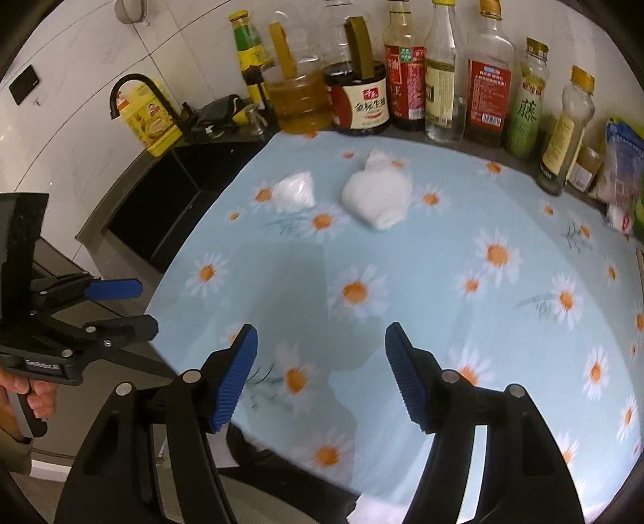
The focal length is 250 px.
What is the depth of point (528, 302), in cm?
18.1
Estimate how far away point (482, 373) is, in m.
0.167
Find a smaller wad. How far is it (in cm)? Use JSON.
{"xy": [294, 189], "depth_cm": 27.6}
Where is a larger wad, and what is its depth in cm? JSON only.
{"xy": [378, 193], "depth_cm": 22.9}
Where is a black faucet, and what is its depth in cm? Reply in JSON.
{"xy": [162, 100], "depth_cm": 43.6}
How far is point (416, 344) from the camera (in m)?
0.197
